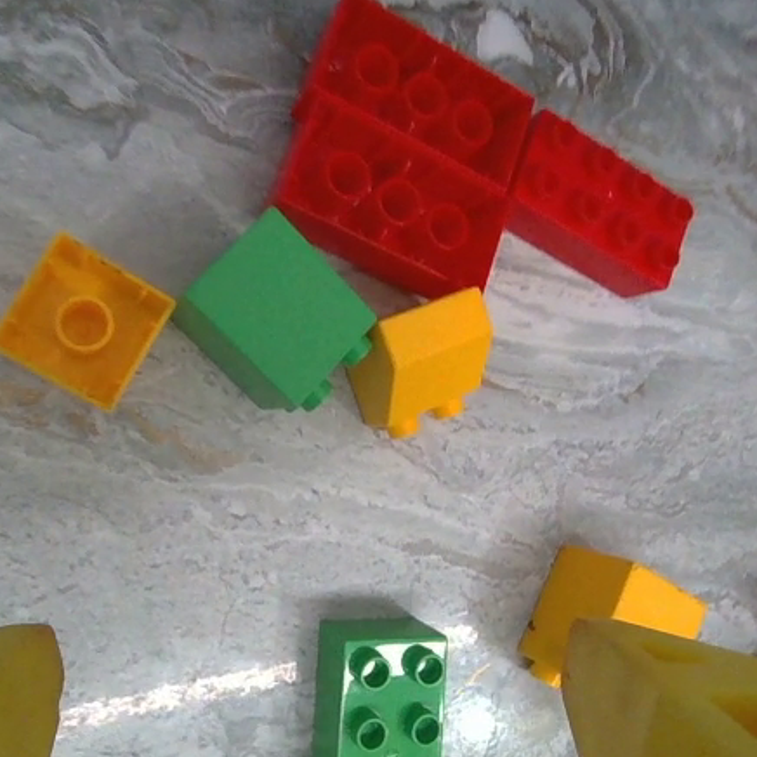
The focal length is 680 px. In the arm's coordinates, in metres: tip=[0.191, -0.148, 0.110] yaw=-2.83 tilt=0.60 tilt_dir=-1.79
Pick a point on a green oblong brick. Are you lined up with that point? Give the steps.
Green oblong brick: at (379, 716)
Spot straight below the gripper: (192, 553)
Gap right in the image ≈ 0.047 m
Gap up in the image ≈ -0.043 m
Image right, in the arm's axes = (cos(yaw), sin(yaw)) = (cos(-2.83), sin(-2.83)) = (-0.952, -0.307)
Image up, in the arm's axes = (-sin(yaw), cos(yaw)) = (0.307, -0.952)
Move = gap right × image right + gap up × image up = 0.047 × (-0.952, -0.307) + (-0.043) × (0.307, -0.952) = (-0.058, 0.027) m
Goal = tip + move = (0.191, -0.148) + (-0.058, 0.027) = (0.133, -0.121) m
Distance to move = √((-0.058)² + 0.027²) = 0.064 m
Lined up (within 0.02 m)? 0.064 ≥ 0.02, so no
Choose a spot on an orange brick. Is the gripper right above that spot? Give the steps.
Orange brick: at (426, 356)
Spot straight below the gripper: (192, 553)
Gap right in the image ≈ 0.055 m
Gap up in the image ≈ 0.053 m
Image right, in the arm's axes = (cos(yaw), sin(yaw)) = (cos(-2.83), sin(-2.83)) = (-0.952, -0.307)
Image up, in the arm's axes = (-sin(yaw), cos(yaw)) = (0.307, -0.952)
Move = gap right × image right + gap up × image up = 0.055 × (-0.952, -0.307) + 0.053 × (0.307, -0.952) = (-0.036, -0.067) m
Goal = tip + move = (0.191, -0.148) + (-0.036, -0.067) = (0.155, -0.215) m
Distance to move = √((-0.036)² + (-0.067)²) = 0.076 m
Lined up (within 0.02 m)? 0.076 ≥ 0.02, so no
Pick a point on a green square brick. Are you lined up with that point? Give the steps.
Green square brick: at (271, 308)
Spot straight below the gripper: (192, 553)
Gap right in the image ≈ 0.013 m
Gap up in the image ≈ 0.062 m
Image right, in the arm's axes = (cos(yaw), sin(yaw)) = (cos(-2.83), sin(-2.83)) = (-0.952, -0.307)
Image up, in the arm's axes = (-sin(yaw), cos(yaw)) = (0.307, -0.952)
Move = gap right × image right + gap up × image up = 0.013 × (-0.952, -0.307) + 0.062 × (0.307, -0.952) = (0.007, -0.063) m
Goal = tip + move = (0.191, -0.148) + (0.007, -0.063) = (0.198, -0.211) m
Distance to move = √(0.007² + (-0.063)²) = 0.063 m
Lined up (within 0.02 m)? 0.063 ≥ 0.02, so no
